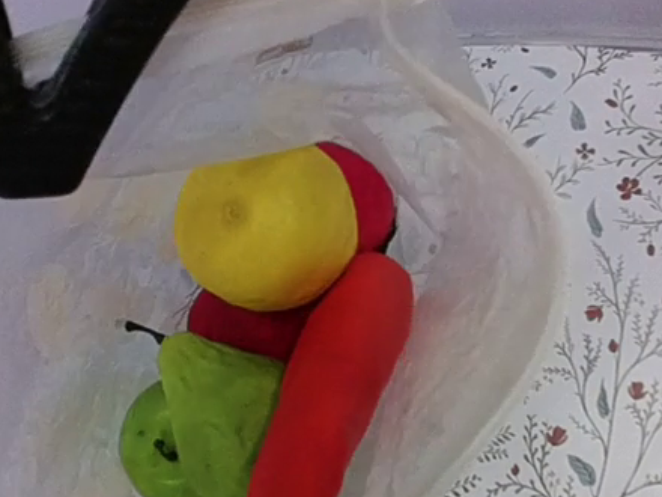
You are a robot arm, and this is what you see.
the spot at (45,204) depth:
54.8 centimeters.
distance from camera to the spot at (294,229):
17.7 centimeters.
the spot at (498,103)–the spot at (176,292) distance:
33.4 centimeters.
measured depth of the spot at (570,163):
34.8 centimeters.
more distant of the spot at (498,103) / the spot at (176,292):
The spot at (176,292).
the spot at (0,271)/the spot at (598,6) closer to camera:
The spot at (598,6).
